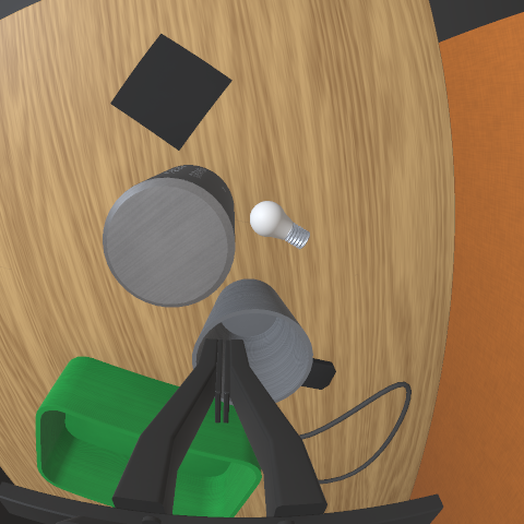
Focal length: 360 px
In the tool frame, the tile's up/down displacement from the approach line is 13.0 centimeters up.
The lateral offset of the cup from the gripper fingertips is 3.0 centimeters to the right.
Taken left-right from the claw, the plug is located 9.2 centimeters to the right.
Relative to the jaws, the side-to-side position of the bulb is 3.9 centimeters to the right.
